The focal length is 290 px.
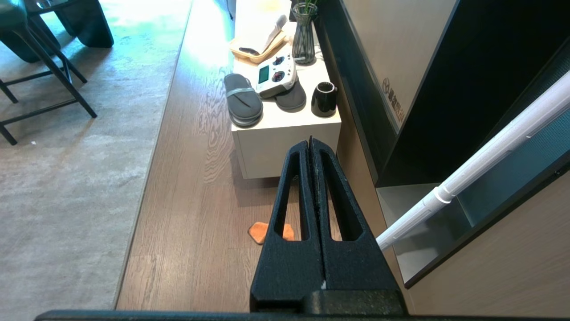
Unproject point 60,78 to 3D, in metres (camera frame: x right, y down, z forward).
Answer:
(-1.094, -0.400, 1.377)

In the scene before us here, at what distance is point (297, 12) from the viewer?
3.465 ft

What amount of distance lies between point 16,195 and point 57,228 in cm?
31.0

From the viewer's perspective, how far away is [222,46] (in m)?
2.018

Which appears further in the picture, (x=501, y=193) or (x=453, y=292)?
(x=501, y=193)

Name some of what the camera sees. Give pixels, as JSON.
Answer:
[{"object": "crumpled orange cloth", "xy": [258, 232]}]

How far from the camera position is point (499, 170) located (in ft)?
2.190

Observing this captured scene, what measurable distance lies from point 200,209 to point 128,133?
0.652 m

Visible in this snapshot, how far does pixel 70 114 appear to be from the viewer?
5.271ft

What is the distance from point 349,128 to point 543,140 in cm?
59.4

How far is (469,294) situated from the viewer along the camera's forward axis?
1.570 feet

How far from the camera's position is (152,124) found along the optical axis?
5.091ft

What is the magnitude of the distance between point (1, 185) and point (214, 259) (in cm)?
111.2

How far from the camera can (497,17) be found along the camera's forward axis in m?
0.462

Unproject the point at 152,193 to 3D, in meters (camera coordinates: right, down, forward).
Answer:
(-0.598, 0.151, 1.285)

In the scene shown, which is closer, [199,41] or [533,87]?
[533,87]

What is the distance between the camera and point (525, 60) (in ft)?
1.794

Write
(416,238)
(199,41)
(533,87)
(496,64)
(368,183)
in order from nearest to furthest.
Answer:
(496,64), (533,87), (416,238), (368,183), (199,41)
